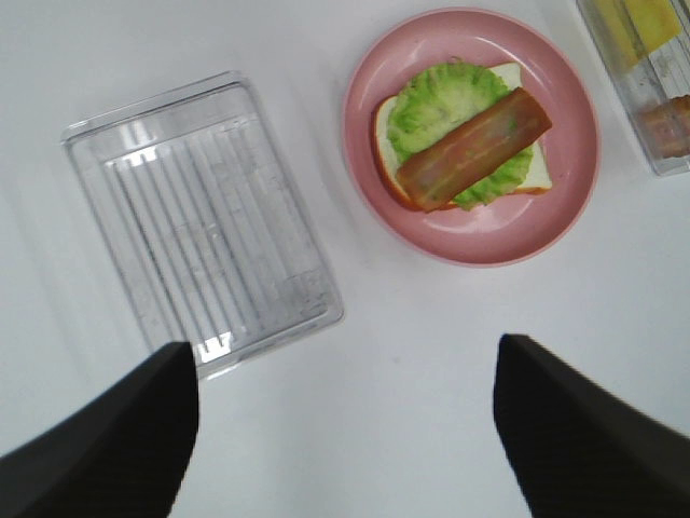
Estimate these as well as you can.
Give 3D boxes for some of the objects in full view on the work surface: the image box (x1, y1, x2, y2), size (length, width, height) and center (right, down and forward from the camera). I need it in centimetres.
1. pink plate: [343, 8, 599, 265], [20.6, 19.1, 3.0], [10.0, -9.7, 42.7] cm

